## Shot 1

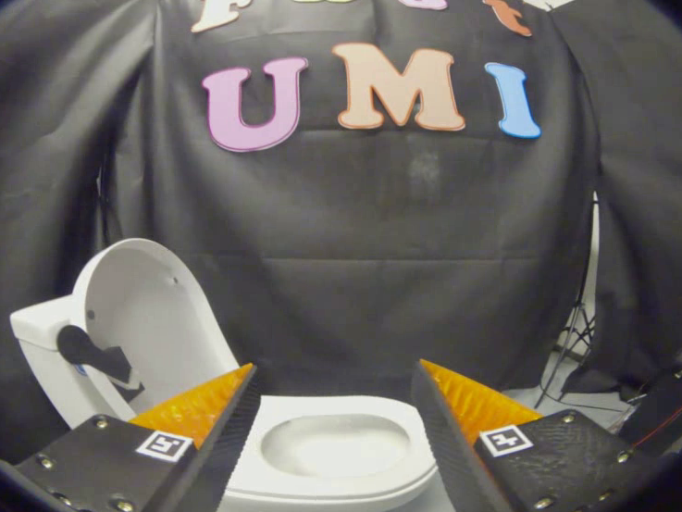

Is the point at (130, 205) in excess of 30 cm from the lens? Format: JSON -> {"value": true}
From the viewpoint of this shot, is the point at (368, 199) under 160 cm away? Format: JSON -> {"value": true}
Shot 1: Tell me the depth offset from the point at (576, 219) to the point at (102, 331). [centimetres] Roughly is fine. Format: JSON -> {"value_cm": -48}
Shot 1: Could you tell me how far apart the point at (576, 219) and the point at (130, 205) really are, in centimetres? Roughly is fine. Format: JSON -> {"value_cm": 134}
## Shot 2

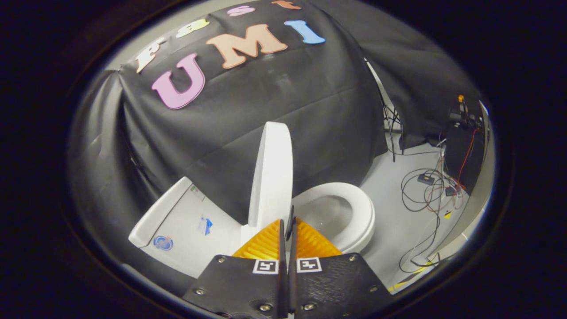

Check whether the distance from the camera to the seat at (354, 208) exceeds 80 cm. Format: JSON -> {"value": false}
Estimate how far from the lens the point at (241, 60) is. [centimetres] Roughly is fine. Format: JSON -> {"value_cm": 49}
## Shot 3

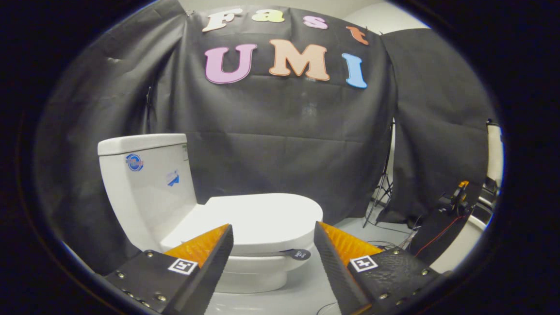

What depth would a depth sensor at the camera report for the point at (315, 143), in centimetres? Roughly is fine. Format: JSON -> {"value_cm": 83}
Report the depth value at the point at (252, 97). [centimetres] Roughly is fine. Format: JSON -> {"value_cm": 78}
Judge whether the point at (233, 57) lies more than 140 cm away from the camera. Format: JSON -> {"value": false}
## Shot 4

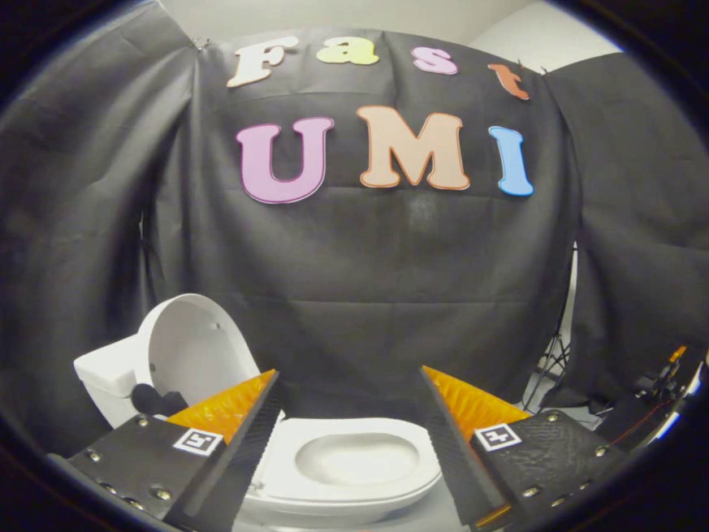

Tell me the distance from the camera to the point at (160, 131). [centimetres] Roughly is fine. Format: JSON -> {"value_cm": 58}
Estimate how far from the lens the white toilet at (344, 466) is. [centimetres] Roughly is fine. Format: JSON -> {"value_cm": 41}
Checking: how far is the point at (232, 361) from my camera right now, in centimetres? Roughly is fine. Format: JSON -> {"value_cm": 51}
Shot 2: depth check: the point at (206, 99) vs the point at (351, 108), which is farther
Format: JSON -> {"value": "point at (351, 108)"}
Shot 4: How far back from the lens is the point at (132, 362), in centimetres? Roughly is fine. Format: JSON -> {"value_cm": 23}
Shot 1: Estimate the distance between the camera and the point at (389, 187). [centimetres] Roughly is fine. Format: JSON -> {"value_cm": 74}
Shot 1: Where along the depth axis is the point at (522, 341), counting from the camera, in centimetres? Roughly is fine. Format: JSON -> {"value_cm": 80}
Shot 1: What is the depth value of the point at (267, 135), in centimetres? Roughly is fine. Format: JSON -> {"value_cm": 73}
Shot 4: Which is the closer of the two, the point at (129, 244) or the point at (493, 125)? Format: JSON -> {"value": "point at (129, 244)"}
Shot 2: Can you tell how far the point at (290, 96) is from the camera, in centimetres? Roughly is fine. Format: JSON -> {"value_cm": 62}
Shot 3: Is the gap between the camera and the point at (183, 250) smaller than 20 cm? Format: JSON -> {"value": true}
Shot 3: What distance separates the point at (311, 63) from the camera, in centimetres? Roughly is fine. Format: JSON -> {"value_cm": 76}
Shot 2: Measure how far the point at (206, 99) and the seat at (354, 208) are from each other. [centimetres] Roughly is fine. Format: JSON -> {"value_cm": 77}
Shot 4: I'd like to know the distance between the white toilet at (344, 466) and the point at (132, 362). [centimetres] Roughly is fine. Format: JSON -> {"value_cm": 48}
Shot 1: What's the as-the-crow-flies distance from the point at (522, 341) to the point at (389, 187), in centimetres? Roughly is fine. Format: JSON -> {"value_cm": 68}
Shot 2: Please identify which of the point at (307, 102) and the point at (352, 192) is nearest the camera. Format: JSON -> {"value": "point at (352, 192)"}
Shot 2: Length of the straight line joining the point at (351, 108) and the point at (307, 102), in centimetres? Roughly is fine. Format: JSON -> {"value_cm": 26}
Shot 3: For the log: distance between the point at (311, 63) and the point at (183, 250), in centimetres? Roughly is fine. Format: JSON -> {"value_cm": 101}
